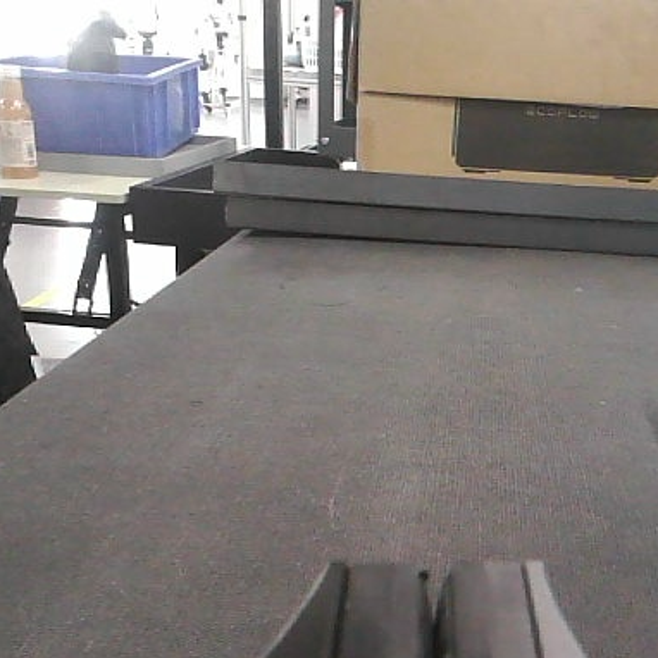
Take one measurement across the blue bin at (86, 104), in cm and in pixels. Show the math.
Physical size ≈ 13.0 cm
Opposite edges: (86, 73), (86, 152)
Size in pixels = 152 - 73 = 79 px
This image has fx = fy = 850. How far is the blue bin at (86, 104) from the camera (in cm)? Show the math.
Depth = focal length · physical size / size in pixels = 850 · 13.0 / 79 = 139.9 cm
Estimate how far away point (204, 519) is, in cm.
41.4
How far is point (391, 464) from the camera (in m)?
0.479
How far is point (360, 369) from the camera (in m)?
0.615
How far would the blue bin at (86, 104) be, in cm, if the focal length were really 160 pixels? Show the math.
Depth = focal length · physical size / size in pixels = 160 · 13.0 / 79 = 26.3 cm
